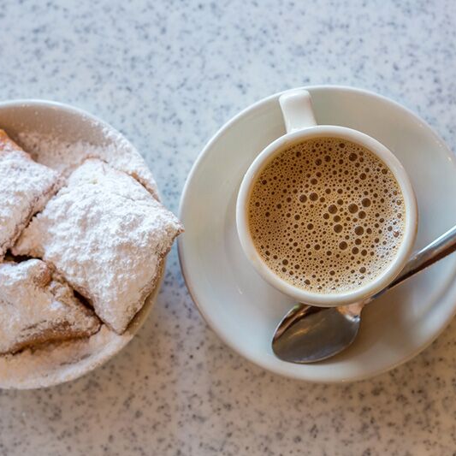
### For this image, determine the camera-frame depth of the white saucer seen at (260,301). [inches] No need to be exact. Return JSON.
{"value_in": 23}

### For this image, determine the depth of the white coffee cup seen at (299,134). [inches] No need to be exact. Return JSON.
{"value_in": 21}

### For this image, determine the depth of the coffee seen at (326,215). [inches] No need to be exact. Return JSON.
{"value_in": 22}

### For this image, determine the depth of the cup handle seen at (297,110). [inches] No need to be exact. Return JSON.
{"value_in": 21}

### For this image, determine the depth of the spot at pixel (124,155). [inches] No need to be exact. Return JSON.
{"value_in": 23}

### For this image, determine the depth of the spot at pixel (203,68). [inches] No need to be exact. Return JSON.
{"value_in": 24}

